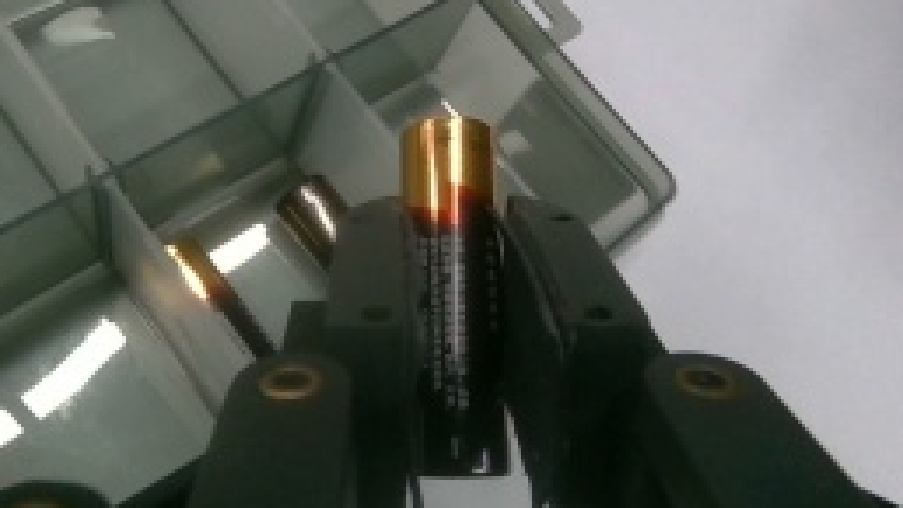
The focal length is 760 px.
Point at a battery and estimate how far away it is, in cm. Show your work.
Position in the image: (446, 141)
Edges: (446, 117), (465, 474)
Size in the image = √((465 − 446)² + (474 − 117)²) = 358 px
Physical size ≈ 4.5 cm
Depth = focal length × physical size ÷ size in the image = 760 × 4.5 ÷ 358 = 9.6 cm
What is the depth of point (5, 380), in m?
0.147
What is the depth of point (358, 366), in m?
0.074
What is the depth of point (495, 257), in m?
0.097
